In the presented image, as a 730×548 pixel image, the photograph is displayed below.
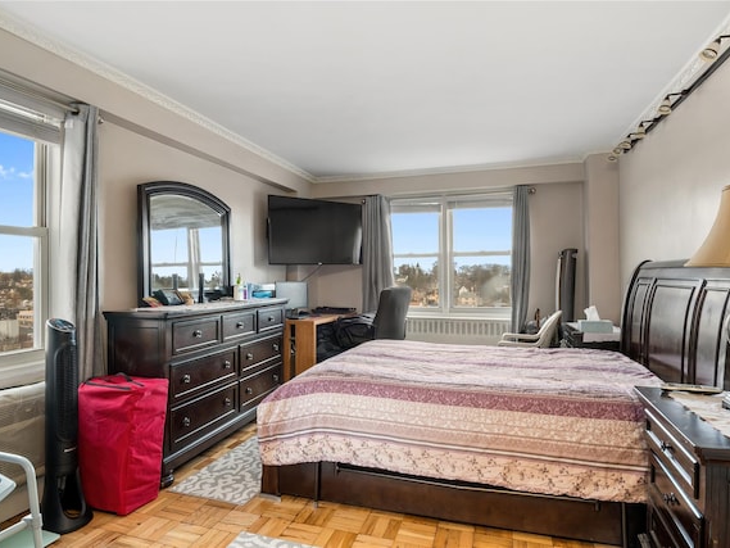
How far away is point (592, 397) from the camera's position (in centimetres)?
204

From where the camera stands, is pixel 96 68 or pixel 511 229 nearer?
pixel 96 68

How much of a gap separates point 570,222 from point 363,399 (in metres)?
3.85

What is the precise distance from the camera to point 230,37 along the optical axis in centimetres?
232

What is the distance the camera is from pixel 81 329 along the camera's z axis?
2.51 m

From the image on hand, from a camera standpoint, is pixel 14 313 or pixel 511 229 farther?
pixel 511 229

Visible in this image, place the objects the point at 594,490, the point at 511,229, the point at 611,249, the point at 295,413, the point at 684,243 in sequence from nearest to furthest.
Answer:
the point at 594,490, the point at 295,413, the point at 684,243, the point at 611,249, the point at 511,229

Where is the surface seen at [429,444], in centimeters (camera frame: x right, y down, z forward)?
(32, 84, 213)

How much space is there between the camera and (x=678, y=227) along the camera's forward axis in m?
2.93

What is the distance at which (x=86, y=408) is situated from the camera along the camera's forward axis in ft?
7.53

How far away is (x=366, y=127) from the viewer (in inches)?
148

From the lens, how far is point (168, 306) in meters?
3.13

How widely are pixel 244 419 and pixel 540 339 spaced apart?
8.55ft

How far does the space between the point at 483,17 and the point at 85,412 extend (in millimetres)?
2915

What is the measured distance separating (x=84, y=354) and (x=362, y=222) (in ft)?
12.0

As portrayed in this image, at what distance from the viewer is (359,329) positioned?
487 centimetres

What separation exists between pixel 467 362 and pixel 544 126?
226 cm

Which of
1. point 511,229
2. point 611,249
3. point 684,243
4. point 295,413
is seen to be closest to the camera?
point 295,413

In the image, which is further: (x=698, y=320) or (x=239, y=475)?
(x=239, y=475)

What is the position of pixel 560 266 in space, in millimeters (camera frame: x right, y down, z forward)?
(2206, -87, 4877)

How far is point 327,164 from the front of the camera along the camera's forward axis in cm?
506

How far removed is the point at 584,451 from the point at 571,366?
84 cm

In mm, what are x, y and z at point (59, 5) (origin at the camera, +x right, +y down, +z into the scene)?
(-1445, -1269, 2028)
